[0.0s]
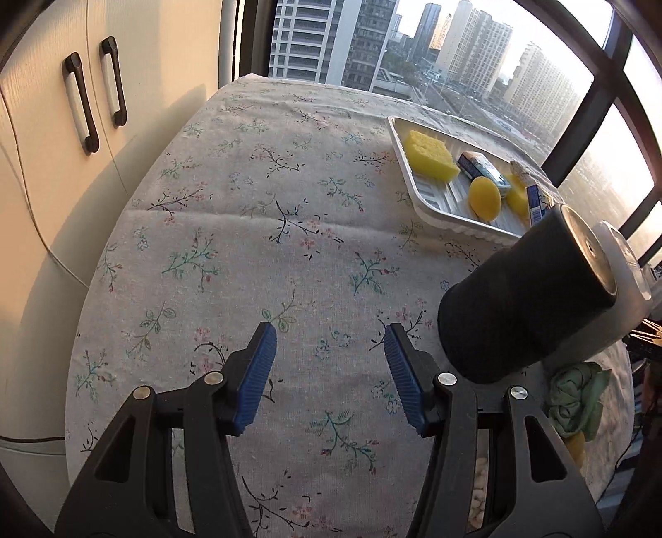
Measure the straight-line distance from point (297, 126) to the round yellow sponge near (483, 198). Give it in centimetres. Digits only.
23.6
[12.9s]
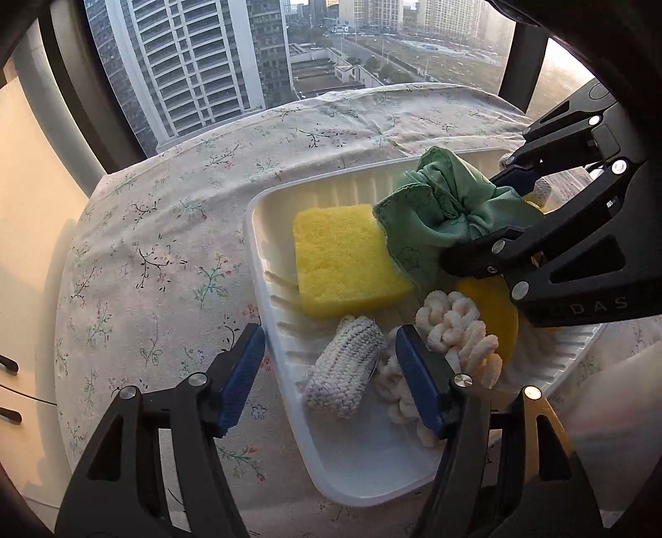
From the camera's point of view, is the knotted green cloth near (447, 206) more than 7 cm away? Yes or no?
yes
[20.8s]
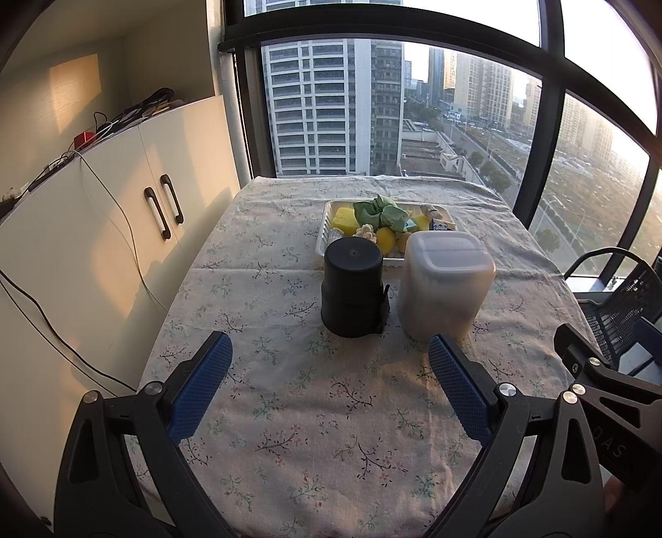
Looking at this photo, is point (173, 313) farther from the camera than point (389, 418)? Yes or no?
yes
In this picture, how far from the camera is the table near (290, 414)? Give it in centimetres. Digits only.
25.8
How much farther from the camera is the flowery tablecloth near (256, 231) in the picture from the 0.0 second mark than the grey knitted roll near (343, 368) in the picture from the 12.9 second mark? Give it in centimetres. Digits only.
7.6
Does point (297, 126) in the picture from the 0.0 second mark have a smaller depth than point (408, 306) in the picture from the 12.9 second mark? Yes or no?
no
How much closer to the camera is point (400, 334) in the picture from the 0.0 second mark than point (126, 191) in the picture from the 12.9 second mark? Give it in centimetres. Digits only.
13.2
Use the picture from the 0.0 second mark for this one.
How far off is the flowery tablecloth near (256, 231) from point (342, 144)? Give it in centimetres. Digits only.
16.6
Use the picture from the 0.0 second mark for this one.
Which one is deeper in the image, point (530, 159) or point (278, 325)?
point (530, 159)
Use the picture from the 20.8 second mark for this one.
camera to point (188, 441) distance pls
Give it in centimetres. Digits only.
22.0
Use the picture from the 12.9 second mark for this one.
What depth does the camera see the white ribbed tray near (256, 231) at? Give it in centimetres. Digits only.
15.4
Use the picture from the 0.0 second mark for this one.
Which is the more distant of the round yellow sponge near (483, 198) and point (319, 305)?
round yellow sponge near (483, 198)
